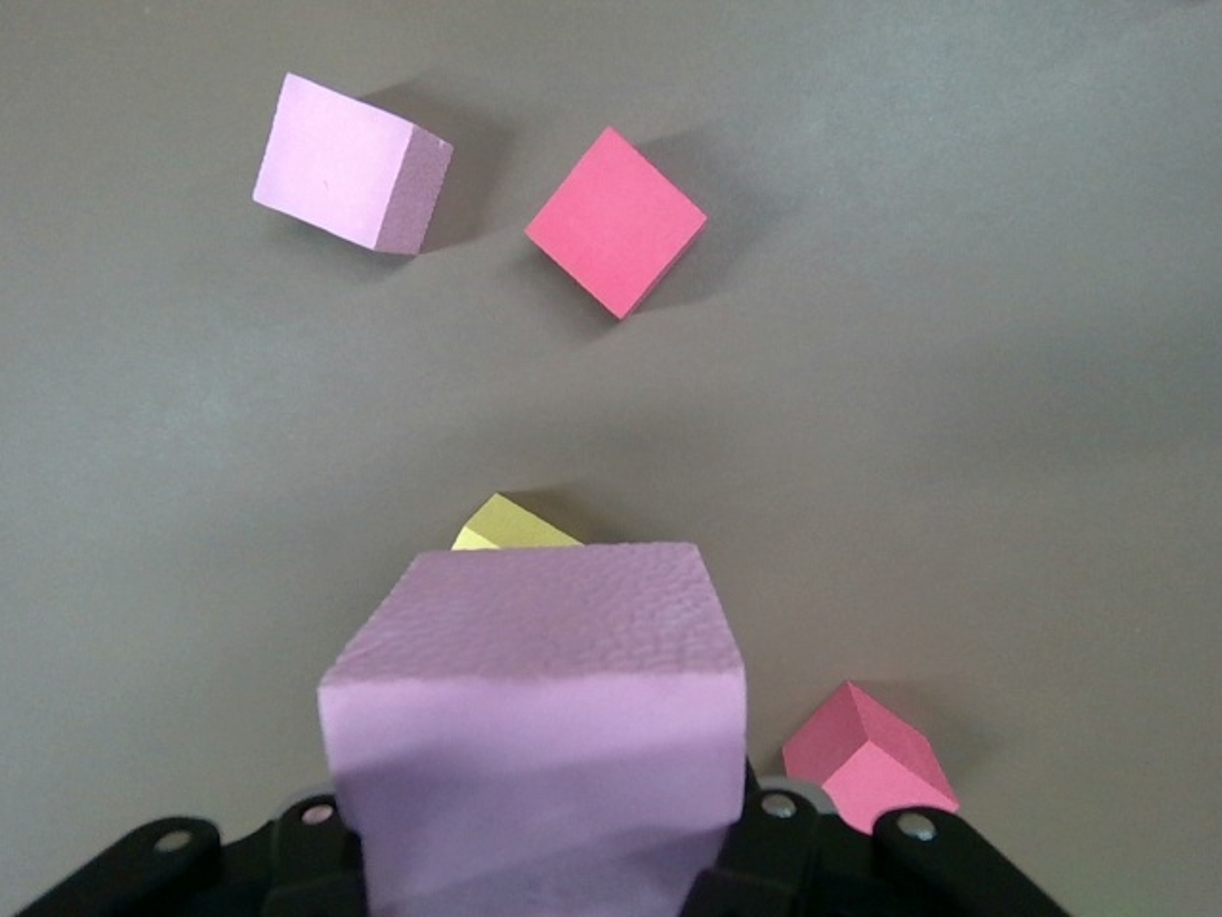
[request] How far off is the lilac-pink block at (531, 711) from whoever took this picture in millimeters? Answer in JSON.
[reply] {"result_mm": 100}
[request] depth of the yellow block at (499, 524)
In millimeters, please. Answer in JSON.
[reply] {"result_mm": 390}
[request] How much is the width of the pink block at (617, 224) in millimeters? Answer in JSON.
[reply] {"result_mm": 60}
